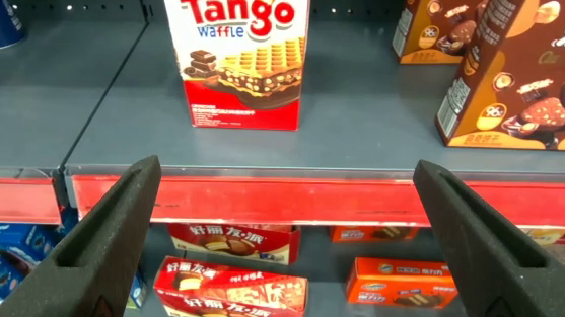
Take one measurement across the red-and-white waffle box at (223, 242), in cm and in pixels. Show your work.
True size: about 26.7 cm
Edge pixels: (173, 242), (299, 244)
Size in pixels = sqrt((299 - 173)^2 + (244 - 242)^2) = 126 px
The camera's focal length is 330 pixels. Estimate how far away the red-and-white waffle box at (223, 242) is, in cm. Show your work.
Distance from the camera = focal length * true size / size in pixels = 330 * 26.7 / 126 = 69.9 cm
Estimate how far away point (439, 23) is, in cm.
37.6
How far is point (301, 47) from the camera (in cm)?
27.7
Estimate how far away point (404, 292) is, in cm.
60.9
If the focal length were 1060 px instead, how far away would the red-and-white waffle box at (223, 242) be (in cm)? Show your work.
Distance from the camera = focal length * true size / size in pixels = 1060 * 26.7 / 126 = 224.6 cm
